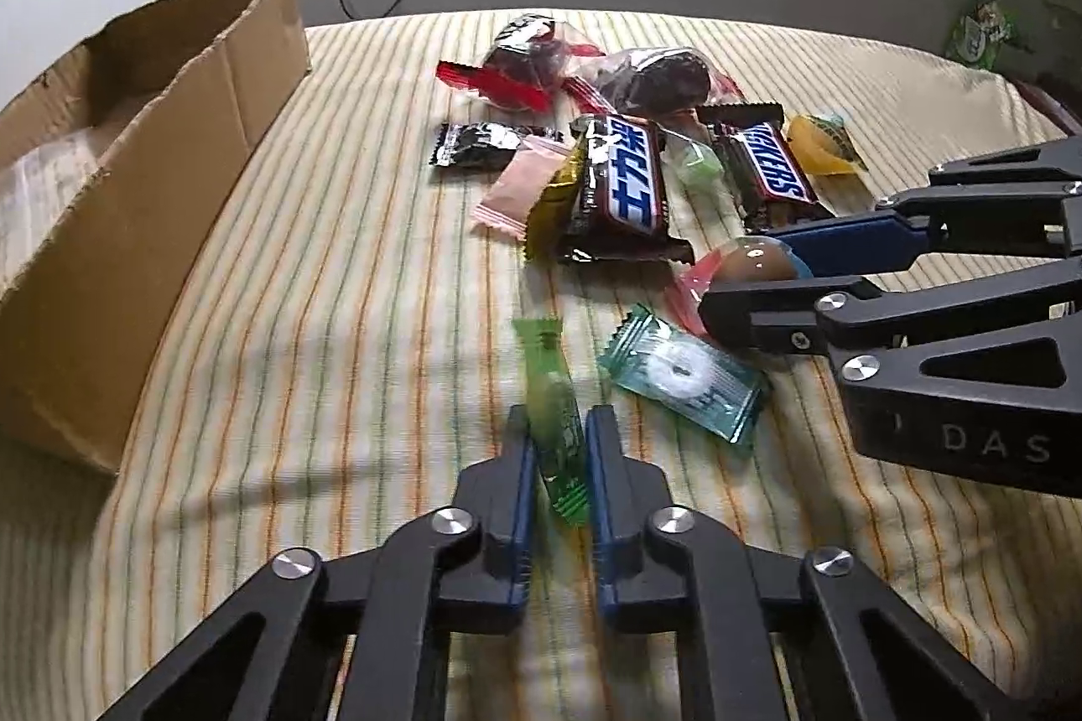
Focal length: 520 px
Prompt: what length is the green packet at column 652, row 358
Response: around 0.045 m

Prompt: What's the length of the vector from the cardboard box at column 210, row 62 to the green packet at column 652, row 358?
Response: 0.186 m

